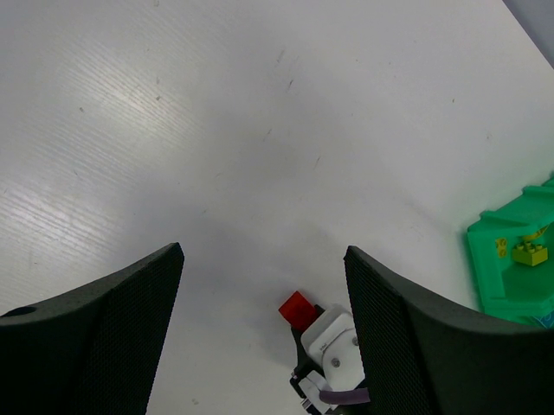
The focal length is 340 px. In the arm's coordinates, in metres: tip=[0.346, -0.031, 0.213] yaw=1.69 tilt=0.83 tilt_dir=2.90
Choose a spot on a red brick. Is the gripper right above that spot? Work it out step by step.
Red brick: at (296, 309)
Going straight down, the gripper lands at: (198, 204)
Error right in the image ≈ 0.104 m
Error up in the image ≈ -0.120 m
Image right, in the arm's axes = (cos(yaw), sin(yaw)) = (cos(1.69), sin(1.69)) = (-0.119, 0.993)
Image up, in the arm's axes = (-sin(yaw), cos(yaw)) = (-0.993, -0.119)
Move = error right × image right + error up × image up = 0.104 × (-0.119, 0.993) + (-0.120) × (-0.993, -0.119) = (0.107, 0.118) m
Target = tip + move = (0.346, -0.031) + (0.107, 0.118) = (0.453, 0.087) m
Distance to move = √(0.107² + 0.118²) = 0.159 m
Lined up (within 0.02 m)? 0.159 ≥ 0.02, so no
